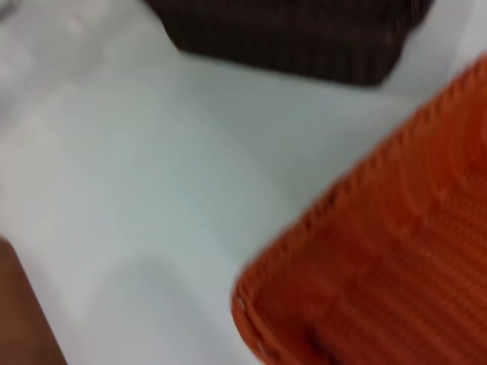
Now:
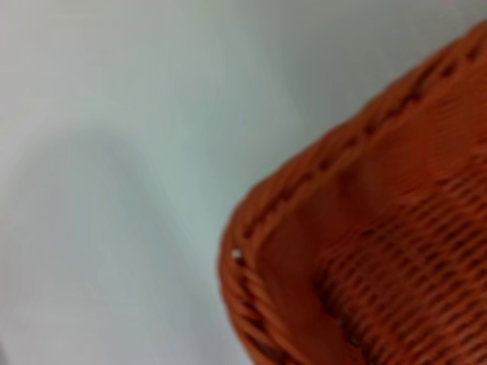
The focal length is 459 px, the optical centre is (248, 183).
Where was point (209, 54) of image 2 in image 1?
[220, 208]
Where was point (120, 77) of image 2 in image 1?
[164, 232]
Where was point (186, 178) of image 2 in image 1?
[214, 292]
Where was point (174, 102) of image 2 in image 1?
[200, 242]
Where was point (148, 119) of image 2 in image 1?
[184, 257]
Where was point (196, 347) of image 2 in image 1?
out of view
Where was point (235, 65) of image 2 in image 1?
[237, 212]
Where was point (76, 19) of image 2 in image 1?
[132, 201]
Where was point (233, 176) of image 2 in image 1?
hidden
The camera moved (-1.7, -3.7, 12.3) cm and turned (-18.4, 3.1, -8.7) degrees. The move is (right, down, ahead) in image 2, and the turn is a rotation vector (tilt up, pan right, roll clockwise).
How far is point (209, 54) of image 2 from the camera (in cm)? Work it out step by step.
In image 1: (220, 208)
Lens distortion: small
With the camera's turn undone = (220, 208) rotated by (18.4, -3.1, 8.7) degrees = (201, 51)
Parallax in x = 201 - 209 = -8 px, too small to triangulate
Estimated depth ≈ 26.0 cm
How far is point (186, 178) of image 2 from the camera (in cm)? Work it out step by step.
In image 1: (214, 292)
Lens distortion: small
With the camera's turn undone = (214, 292) rotated by (18.4, -3.1, 8.7) degrees = (185, 135)
Parallax in y = 135 - 178 = -43 px
Pixels from centre = 135 - 183 = -48 px
Depth = (focal length · move down - pixels from centre · move ahead) / parallax = (459 · (-3.7) - (-48) · 12.3) / (-43) = (-1698.3 - (-590.4)) / (-43) = -1107.9 / (-43) = 25.8 cm
